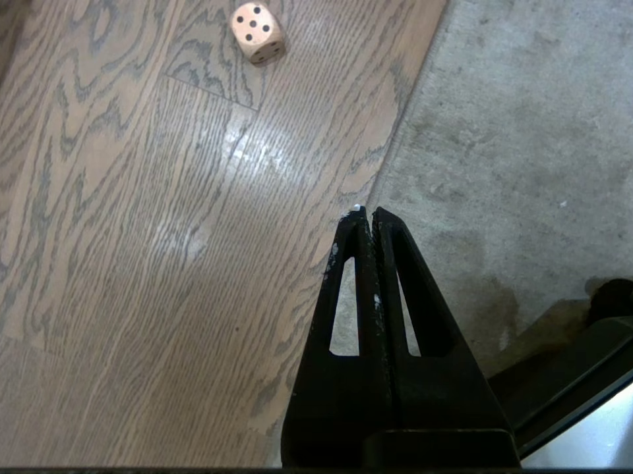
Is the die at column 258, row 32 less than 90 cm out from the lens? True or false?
true
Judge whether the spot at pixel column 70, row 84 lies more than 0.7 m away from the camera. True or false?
false
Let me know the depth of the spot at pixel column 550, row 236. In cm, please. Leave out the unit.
52
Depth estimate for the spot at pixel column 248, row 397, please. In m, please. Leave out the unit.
0.57
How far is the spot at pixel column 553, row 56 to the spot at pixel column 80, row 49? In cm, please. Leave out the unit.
57
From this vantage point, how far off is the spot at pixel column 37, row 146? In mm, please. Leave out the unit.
550
